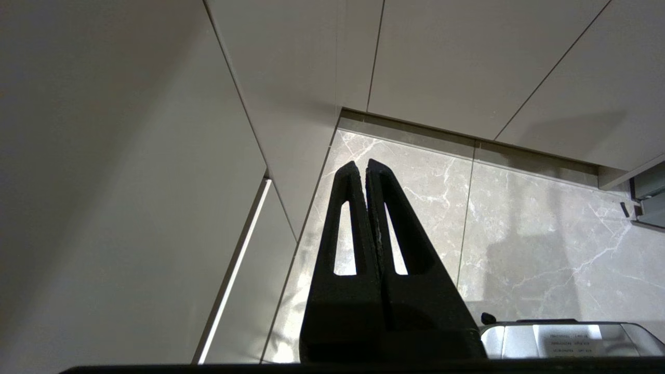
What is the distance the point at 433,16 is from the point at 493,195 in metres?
0.49

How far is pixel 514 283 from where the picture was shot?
0.81 m

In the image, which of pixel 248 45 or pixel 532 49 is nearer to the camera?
pixel 248 45

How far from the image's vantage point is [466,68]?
636mm

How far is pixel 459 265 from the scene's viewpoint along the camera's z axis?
81.9 cm

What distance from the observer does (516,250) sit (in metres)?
0.83

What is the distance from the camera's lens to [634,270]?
0.81 m

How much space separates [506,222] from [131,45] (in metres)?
0.88

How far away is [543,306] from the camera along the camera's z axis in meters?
0.79

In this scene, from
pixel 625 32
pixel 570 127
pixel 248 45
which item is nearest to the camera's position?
pixel 248 45

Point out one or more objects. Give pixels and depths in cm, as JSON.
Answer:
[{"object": "marble floor", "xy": [519, 233], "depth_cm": 83.7}]

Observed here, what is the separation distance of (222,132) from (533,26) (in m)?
0.53

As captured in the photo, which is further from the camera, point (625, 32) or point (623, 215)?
point (623, 215)

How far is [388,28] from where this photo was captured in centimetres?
61.1

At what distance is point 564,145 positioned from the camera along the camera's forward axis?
0.75m

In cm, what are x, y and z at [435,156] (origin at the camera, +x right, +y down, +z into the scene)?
(27.4, -9.4, 88.4)

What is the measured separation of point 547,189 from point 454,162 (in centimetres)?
25.0

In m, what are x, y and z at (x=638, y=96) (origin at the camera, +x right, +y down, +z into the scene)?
(0.540, -0.169, 0.581)
